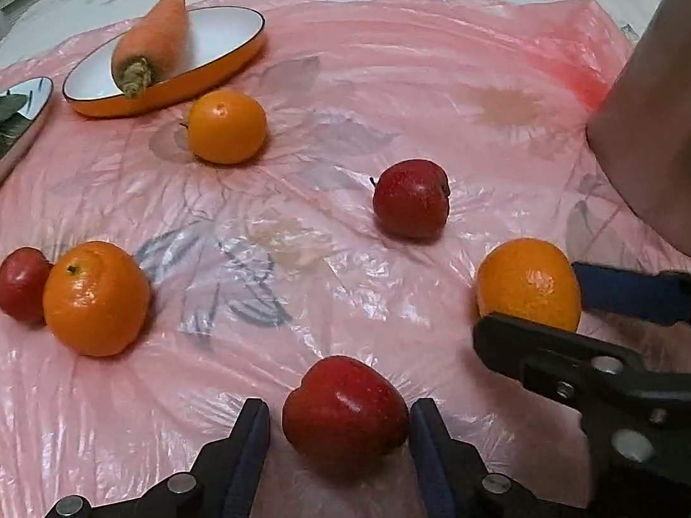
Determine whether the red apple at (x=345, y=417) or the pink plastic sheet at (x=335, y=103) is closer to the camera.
the red apple
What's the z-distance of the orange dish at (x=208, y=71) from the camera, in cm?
20.8 centimeters
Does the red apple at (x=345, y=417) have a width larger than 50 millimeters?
no
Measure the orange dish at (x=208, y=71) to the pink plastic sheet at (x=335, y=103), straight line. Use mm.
90 millimeters
